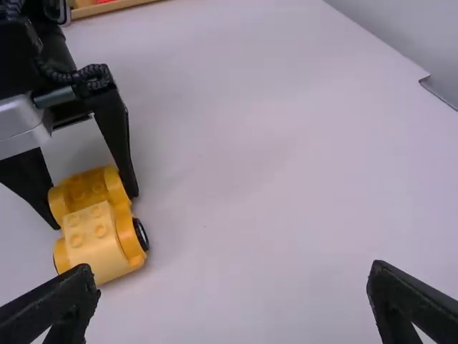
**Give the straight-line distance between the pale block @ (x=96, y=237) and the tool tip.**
12.9 centimeters.

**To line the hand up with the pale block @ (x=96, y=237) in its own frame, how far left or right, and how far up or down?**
9.1 centimeters to the left, then 4.7 centimeters down.

